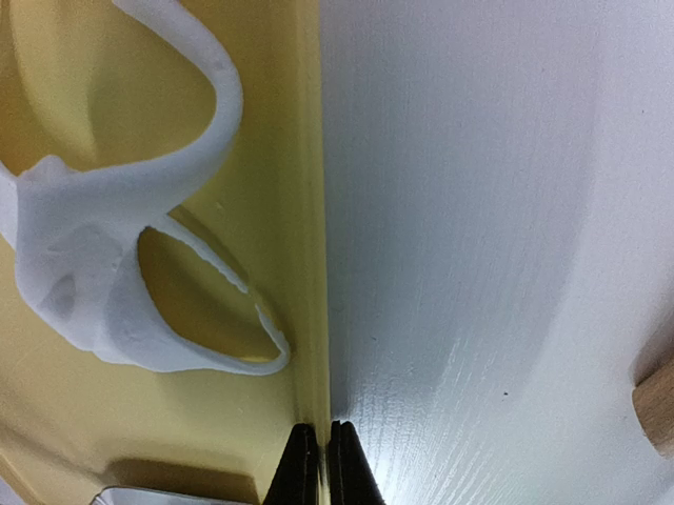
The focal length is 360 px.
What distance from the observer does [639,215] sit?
2.58 inches

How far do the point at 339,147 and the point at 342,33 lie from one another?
21mm

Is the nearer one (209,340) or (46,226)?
(46,226)

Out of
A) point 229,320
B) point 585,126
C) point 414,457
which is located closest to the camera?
point 585,126

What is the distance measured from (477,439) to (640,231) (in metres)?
0.076

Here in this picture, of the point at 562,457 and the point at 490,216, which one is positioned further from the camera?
the point at 562,457

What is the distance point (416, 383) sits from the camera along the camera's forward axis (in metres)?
0.087

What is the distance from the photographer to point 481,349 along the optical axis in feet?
0.269

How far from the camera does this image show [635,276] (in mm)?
72

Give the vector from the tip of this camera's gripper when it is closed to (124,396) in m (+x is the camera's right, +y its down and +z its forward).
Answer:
(-0.067, -0.006, 0.002)

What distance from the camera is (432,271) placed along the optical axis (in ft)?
0.243

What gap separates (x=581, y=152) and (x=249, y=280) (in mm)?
76

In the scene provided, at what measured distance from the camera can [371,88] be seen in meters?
0.060

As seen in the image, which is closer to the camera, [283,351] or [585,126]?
[585,126]

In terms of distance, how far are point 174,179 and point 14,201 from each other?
4.2 centimetres

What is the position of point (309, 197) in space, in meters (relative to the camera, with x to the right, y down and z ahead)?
(-0.004, -0.011, 0.069)

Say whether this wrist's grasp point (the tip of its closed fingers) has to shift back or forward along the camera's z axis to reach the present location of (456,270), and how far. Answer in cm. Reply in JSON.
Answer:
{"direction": "back", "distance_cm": 2.0}

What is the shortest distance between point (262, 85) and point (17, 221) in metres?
0.064

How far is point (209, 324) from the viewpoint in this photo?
0.266ft

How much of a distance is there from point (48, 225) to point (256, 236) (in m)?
0.047

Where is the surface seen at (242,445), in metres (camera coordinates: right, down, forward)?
(-0.027, 0.060, 0.101)

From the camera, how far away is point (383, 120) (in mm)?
62

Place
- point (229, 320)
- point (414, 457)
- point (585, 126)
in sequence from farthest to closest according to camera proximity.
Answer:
point (414, 457)
point (229, 320)
point (585, 126)

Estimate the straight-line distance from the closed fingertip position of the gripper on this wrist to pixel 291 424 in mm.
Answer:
13

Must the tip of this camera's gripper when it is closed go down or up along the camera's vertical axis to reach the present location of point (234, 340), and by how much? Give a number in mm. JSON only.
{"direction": "up", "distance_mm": 31}

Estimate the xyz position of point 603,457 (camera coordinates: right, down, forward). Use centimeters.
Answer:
(11.7, 8.7, 10.6)

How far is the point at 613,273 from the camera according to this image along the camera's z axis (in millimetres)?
72
